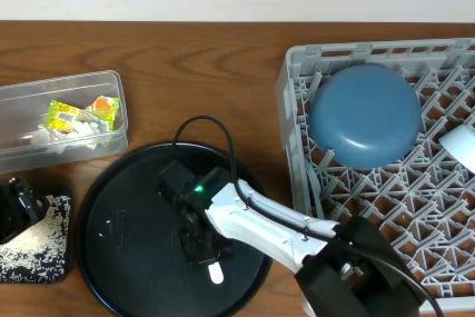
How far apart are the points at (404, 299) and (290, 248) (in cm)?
12.0
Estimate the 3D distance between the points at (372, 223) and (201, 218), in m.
0.232
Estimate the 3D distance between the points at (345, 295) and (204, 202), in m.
0.221
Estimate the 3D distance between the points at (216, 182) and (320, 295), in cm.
23.1
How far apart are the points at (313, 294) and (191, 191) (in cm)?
23.7
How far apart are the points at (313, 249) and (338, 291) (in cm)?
4.9
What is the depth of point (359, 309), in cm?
48.3
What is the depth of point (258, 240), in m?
0.579
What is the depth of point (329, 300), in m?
0.474
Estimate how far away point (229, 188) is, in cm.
63.5
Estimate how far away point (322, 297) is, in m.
0.473
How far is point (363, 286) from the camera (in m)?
0.518
